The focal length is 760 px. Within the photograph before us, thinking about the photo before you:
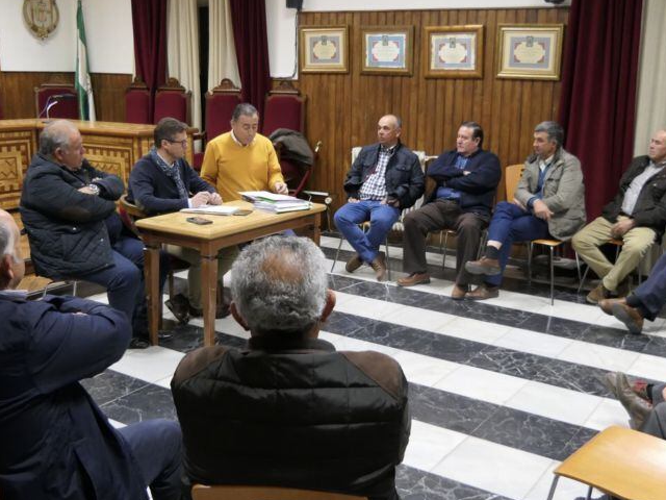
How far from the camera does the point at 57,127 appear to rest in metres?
3.86

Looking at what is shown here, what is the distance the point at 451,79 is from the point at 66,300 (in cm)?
475

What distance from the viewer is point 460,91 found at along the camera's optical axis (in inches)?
243

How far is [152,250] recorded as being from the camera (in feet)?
13.4

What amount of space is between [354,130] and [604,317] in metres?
2.96

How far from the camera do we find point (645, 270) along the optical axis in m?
5.48

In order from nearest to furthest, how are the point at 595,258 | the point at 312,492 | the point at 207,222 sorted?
the point at 312,492 → the point at 207,222 → the point at 595,258

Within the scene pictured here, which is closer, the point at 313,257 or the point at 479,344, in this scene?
the point at 313,257

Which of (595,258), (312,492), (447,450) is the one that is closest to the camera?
(312,492)

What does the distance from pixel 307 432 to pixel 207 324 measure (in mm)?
2619

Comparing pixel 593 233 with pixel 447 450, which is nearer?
pixel 447 450

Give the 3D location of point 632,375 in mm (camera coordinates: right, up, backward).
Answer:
(1507, -631, -3789)

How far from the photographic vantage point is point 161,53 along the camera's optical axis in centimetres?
788

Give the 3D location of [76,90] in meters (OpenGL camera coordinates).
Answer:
(-2.83, 1.76, -8.54)

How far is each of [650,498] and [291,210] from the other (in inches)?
110

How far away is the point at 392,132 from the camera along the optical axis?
5644 mm

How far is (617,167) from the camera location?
5537mm

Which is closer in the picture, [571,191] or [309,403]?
[309,403]

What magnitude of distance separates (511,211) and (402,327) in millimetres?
1312

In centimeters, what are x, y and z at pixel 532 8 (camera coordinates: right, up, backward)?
(151, 182, -573)

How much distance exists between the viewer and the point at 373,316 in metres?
4.73

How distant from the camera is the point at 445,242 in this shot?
19.9 ft

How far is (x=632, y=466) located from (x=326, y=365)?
3.83 ft
